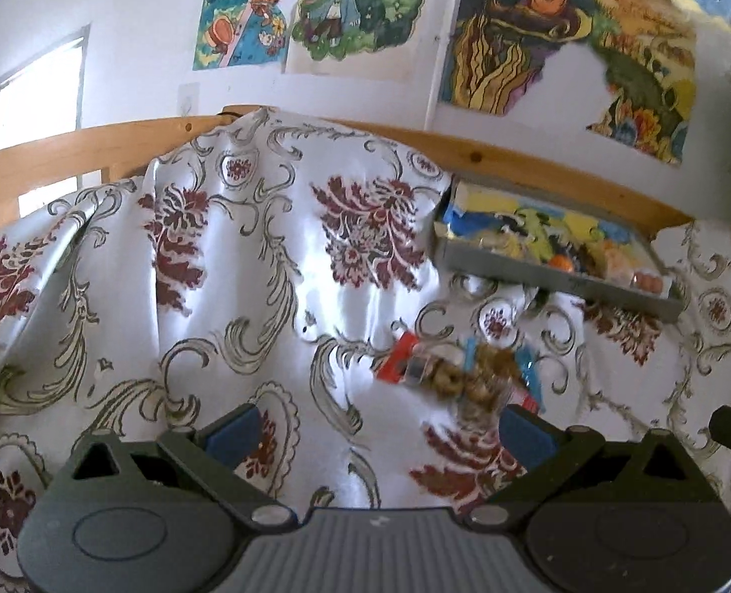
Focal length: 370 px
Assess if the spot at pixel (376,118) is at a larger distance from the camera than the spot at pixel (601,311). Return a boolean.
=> True
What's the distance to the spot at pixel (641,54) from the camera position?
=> 18.0 inches
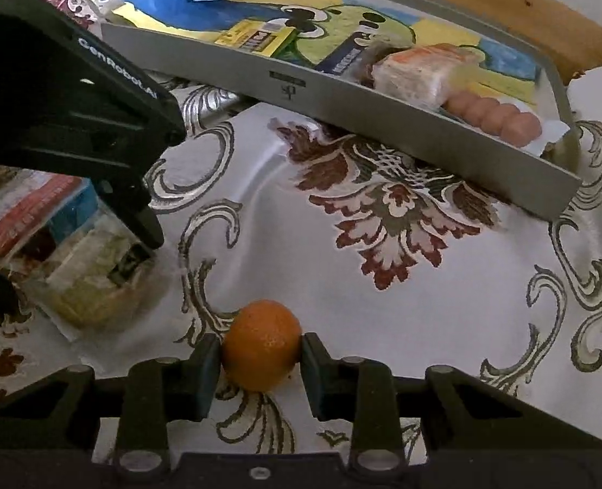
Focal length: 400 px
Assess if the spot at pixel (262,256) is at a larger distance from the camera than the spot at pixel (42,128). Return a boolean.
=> True
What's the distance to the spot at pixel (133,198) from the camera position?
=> 5.6 inches
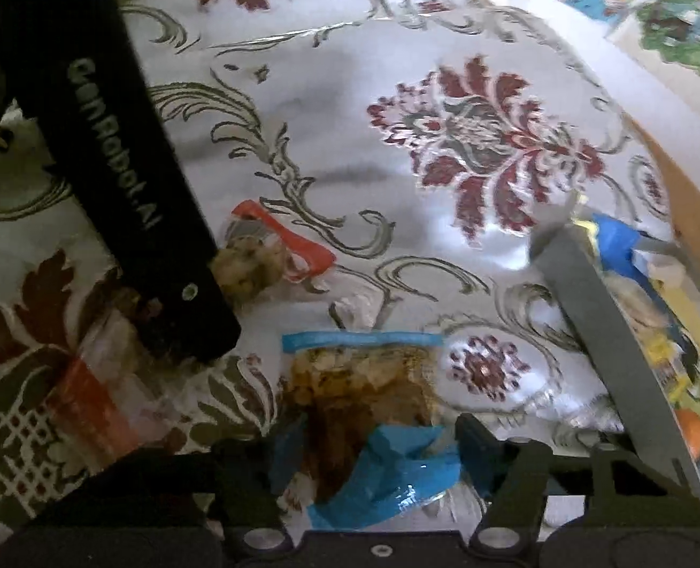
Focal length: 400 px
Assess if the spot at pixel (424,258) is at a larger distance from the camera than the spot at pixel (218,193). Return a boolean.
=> True
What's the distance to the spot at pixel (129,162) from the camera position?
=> 2.5 inches
